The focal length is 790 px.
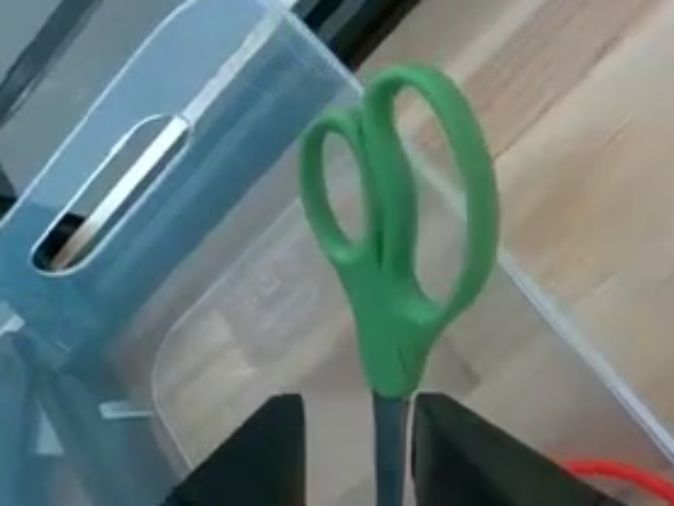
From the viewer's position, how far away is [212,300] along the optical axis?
257 mm

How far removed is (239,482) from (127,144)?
0.138m

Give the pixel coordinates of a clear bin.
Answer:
(210, 23)

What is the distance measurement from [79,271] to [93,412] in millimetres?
53

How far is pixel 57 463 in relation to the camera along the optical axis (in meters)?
0.239

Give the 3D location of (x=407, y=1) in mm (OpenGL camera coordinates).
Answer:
(20, 73, -235)

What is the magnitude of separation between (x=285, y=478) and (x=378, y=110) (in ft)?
0.348

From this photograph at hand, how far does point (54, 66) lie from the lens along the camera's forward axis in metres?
1.571

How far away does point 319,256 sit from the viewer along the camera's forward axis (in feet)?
0.792

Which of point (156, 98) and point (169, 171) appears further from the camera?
point (169, 171)

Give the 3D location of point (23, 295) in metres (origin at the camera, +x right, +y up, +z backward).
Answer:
(-0.088, -0.012, -0.214)

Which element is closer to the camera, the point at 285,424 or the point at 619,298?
the point at 285,424

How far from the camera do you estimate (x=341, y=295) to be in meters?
0.237

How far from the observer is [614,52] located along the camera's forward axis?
21.0 cm

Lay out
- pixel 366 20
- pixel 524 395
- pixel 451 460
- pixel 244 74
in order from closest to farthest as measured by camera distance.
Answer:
1. pixel 451 460
2. pixel 244 74
3. pixel 524 395
4. pixel 366 20

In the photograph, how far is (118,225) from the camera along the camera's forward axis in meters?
0.216

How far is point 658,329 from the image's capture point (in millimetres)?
196

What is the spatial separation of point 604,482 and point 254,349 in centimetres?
10.9
